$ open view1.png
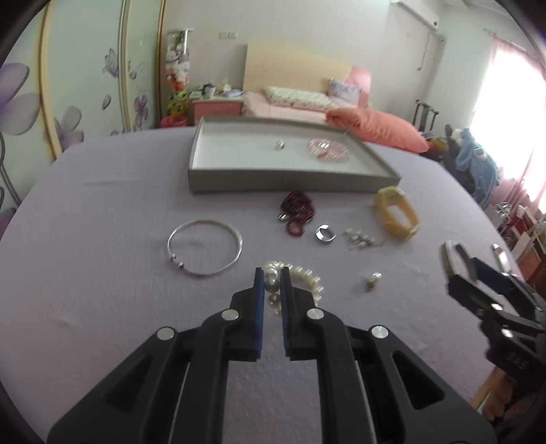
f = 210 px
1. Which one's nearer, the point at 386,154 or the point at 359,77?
point at 386,154
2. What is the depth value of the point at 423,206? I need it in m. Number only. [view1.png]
0.327
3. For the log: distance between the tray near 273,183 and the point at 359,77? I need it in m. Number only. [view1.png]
2.547
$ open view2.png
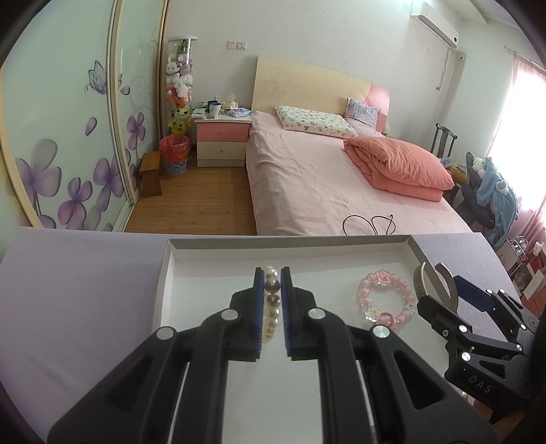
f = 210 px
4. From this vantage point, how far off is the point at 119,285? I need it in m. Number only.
0.177
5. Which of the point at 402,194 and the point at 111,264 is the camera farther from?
point at 402,194
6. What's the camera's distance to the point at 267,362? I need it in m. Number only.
0.154
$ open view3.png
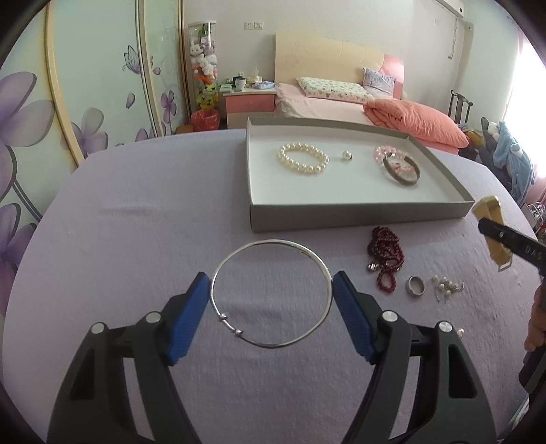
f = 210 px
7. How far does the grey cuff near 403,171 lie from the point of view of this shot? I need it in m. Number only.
0.272
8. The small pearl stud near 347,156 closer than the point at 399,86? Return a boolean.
True
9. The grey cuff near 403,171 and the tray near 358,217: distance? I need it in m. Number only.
0.160
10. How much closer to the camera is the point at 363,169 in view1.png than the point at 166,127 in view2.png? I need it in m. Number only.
1.296
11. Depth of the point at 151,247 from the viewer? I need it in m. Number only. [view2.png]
0.222
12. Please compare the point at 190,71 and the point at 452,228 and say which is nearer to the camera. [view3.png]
point at 452,228
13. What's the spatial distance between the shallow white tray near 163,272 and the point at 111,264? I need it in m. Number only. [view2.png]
0.090
